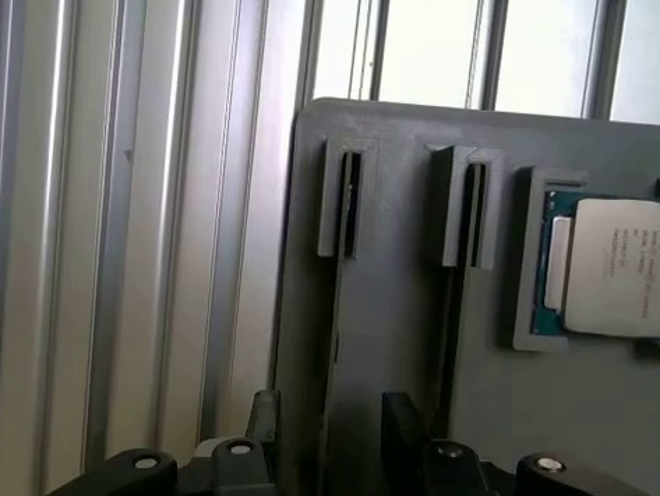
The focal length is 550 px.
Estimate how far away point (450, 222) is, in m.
0.158
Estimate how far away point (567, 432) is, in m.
0.183
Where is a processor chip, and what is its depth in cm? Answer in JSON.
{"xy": [631, 245], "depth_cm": 16.5}
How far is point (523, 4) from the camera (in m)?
0.181
